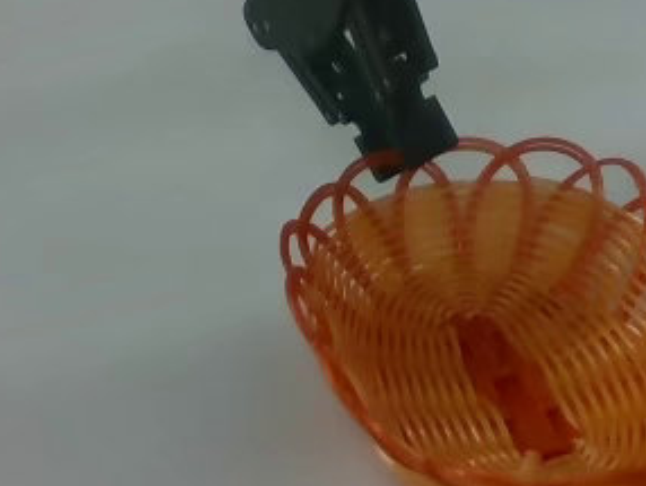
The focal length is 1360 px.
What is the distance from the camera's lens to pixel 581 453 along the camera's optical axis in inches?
14.28

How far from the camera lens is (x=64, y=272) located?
48.2 centimetres

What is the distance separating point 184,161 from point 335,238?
14.1 centimetres

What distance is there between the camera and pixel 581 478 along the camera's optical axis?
0.35m

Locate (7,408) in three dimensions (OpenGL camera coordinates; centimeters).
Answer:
(-9.5, -5.0, -41.4)

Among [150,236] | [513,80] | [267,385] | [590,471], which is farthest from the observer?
[513,80]

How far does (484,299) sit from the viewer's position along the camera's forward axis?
1.424ft

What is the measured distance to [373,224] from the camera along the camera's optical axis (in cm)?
44.3

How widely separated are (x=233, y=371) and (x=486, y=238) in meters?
0.09

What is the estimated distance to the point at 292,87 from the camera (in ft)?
2.03

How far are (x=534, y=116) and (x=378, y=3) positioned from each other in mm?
211

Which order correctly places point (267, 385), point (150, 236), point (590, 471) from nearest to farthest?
point (590, 471), point (267, 385), point (150, 236)

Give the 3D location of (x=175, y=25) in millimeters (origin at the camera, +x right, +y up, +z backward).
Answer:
(-75, 110, -697)

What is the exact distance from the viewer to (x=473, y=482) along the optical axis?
320mm

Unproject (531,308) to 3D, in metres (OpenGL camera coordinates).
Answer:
(0.065, -0.020, -0.425)

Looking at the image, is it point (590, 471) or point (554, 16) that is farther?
point (554, 16)

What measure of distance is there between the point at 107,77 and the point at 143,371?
24.8cm

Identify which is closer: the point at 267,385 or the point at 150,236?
the point at 267,385

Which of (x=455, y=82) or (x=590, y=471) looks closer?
(x=590, y=471)

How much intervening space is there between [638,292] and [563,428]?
2.08 inches

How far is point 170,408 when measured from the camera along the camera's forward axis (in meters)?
0.41

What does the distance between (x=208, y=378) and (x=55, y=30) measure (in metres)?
0.33

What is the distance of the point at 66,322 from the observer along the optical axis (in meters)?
0.45
